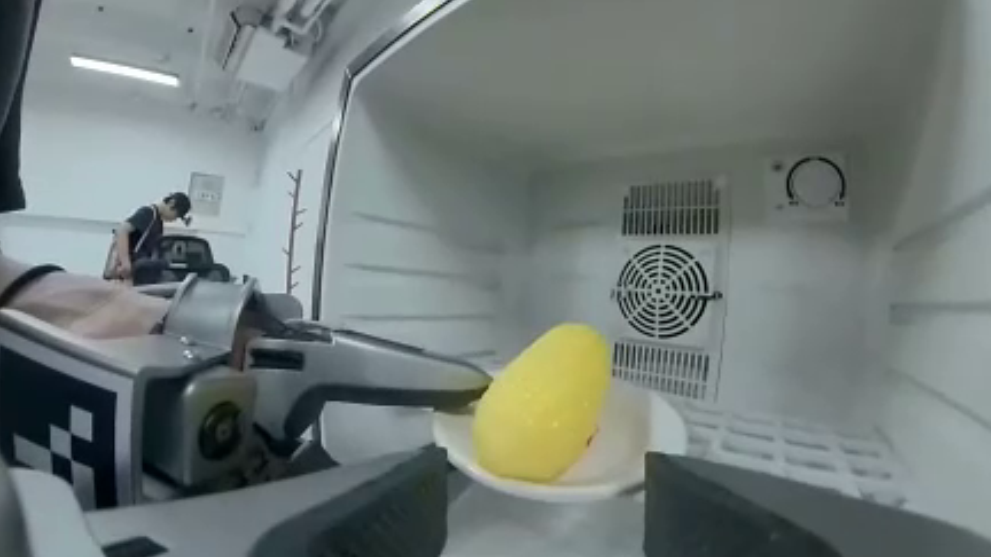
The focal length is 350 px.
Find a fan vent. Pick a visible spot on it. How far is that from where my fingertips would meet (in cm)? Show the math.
Where the fingertips would meet: pixel (519, 444), depth: about 10.7 cm
Fan vent: pixel (666, 294), depth: about 28.4 cm
Ahead = object depth - fingertip depth = 28.4 - 10.7 = 17.7 cm
Right of the fingertips: about 11.3 cm
Down from the fingertips: about -4.2 cm
Distance = sqrt(ahead^2 + right^2 + down^2) = sqrt(17.7^2 + 11.3^2 + (-4.2)^2) = 21.4 cm
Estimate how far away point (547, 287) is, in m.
0.36
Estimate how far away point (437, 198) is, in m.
0.30
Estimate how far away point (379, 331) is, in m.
0.27
